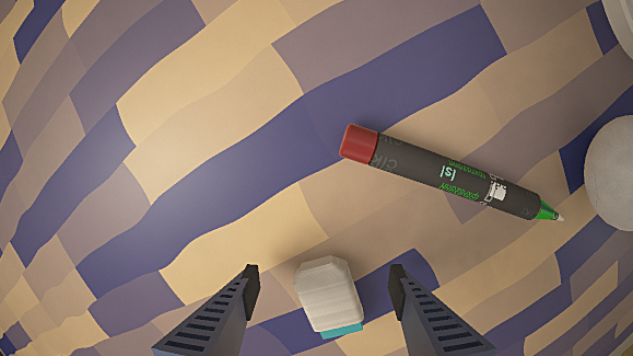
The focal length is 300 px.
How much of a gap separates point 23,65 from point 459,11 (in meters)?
0.300

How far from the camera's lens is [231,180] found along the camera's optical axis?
0.152 m

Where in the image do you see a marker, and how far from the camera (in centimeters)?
(442, 173), 12.9 centimeters

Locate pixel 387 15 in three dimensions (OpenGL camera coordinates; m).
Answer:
(0.035, 0.079, -0.129)

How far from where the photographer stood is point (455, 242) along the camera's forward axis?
6.05 inches

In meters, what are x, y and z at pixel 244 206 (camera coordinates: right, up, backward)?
(-0.038, -0.015, -0.155)

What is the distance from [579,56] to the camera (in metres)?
0.124

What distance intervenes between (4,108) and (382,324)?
336mm

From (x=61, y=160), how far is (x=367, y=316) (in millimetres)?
228

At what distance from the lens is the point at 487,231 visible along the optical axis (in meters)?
0.151

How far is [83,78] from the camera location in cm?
14.2

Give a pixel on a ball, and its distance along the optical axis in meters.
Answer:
[626,173], 0.091 meters

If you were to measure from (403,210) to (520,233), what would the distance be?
8.0 centimetres

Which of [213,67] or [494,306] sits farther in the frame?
[494,306]

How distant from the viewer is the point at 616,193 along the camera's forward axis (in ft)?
0.321

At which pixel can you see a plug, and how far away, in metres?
(329,296), 0.148 metres

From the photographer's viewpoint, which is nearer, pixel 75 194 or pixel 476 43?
pixel 476 43

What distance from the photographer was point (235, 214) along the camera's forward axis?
15.6cm

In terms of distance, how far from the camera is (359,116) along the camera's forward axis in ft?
0.463
